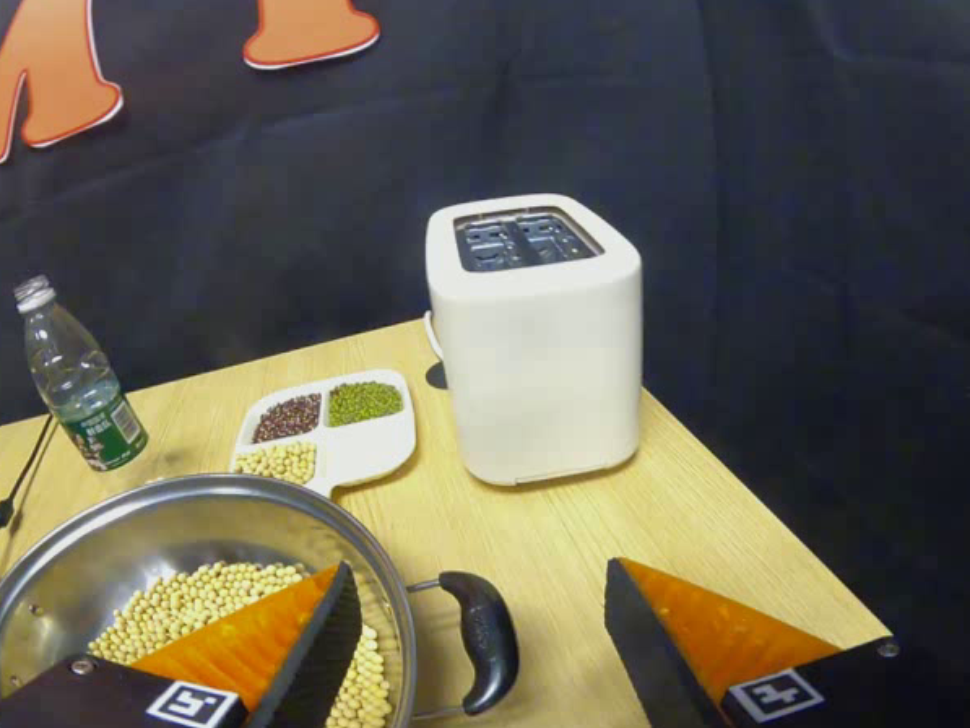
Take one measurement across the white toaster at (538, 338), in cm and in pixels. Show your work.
Physical size ≈ 11.3 cm
Endpoints: (431, 341), (641, 336)
Apparent size = sqrt((641 - 431)^2 + (341 - 336)^2) = 210 px
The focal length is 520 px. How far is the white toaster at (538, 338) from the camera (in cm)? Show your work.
Distance = focal length * physical size / apparent size = 520 * 11.3 / 210 = 28.0 cm
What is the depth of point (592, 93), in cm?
60.5
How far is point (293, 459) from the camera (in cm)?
35.8
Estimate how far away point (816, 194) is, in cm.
50.9
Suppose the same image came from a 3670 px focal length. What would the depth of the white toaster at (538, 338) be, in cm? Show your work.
Distance = focal length * physical size / apparent size = 3670 * 11.3 / 210 = 197.5 cm
